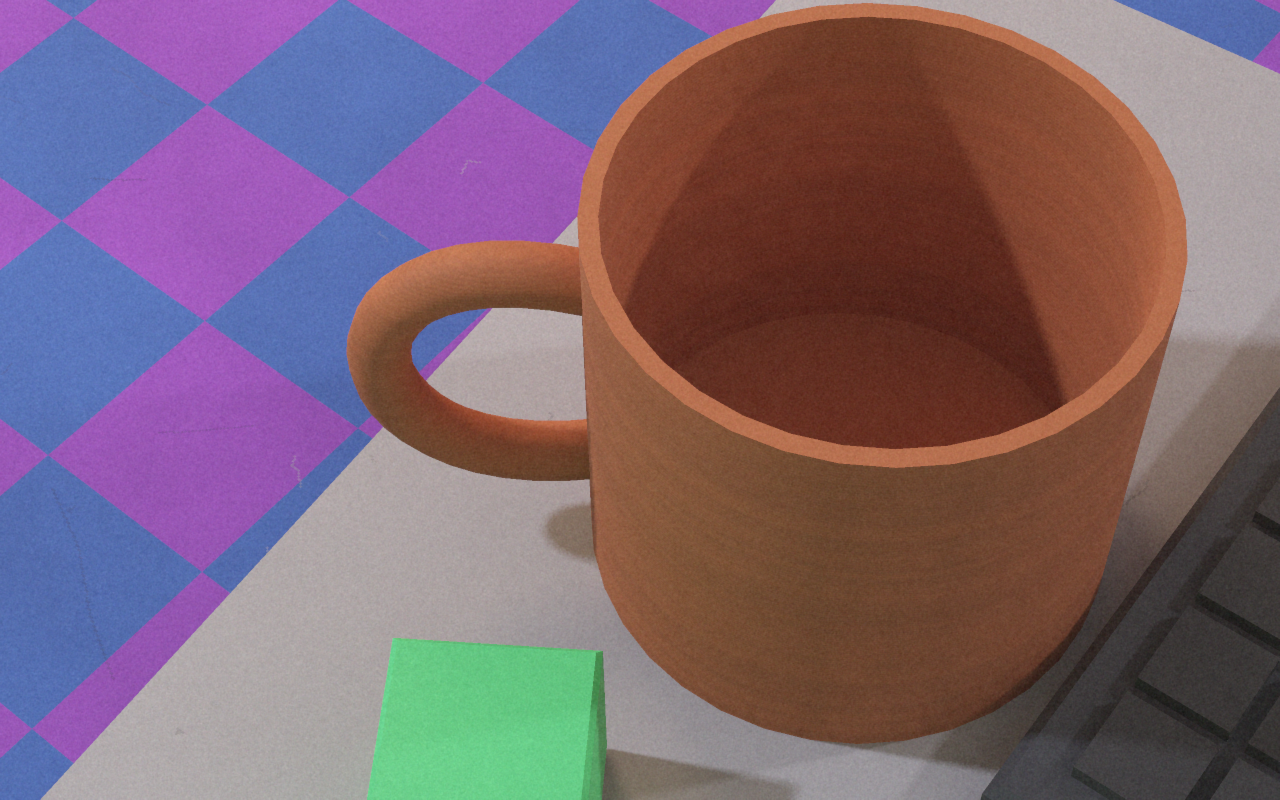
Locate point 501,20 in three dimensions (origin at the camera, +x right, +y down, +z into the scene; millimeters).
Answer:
(-28, -76, 470)

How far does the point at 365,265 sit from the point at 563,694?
0.119m

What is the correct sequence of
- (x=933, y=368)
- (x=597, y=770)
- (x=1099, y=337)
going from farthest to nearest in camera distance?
(x=933, y=368) > (x=1099, y=337) > (x=597, y=770)

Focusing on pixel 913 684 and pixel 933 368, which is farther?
pixel 933 368

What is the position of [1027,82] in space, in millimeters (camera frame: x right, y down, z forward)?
(59, -49, 360)

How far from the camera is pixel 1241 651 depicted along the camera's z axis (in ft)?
1.190

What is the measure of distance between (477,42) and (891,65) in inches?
4.84

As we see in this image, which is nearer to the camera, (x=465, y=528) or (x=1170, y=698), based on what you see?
(x=1170, y=698)

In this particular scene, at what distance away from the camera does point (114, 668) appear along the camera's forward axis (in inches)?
15.07

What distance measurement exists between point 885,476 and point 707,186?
84 millimetres

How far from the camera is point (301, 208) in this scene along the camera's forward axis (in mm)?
441

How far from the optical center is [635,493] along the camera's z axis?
349 millimetres

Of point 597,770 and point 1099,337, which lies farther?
point 1099,337

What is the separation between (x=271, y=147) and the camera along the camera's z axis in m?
0.450

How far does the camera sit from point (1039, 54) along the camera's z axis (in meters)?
0.355

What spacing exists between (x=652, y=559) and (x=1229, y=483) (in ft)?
0.325

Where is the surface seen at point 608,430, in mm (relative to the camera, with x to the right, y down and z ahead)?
(-5, 5, 347)

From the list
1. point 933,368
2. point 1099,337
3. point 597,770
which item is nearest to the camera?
point 597,770

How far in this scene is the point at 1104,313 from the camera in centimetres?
37.2

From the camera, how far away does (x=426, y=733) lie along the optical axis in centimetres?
33.9

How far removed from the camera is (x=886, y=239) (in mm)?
402

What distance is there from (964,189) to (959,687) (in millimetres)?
82

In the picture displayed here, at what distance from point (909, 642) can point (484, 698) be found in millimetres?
63
